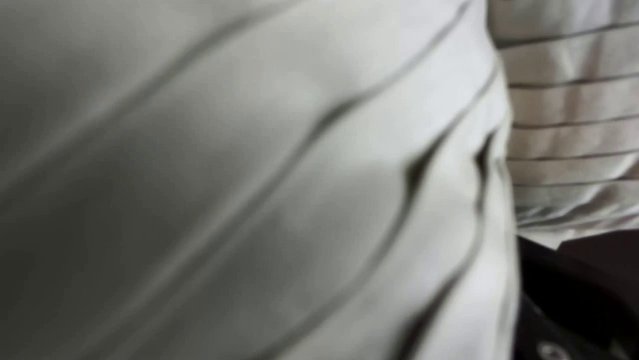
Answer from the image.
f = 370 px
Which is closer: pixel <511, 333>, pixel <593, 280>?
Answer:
pixel <511, 333>
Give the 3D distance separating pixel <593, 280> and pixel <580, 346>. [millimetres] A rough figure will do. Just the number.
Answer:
35
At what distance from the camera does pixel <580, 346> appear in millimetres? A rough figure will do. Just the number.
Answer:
75
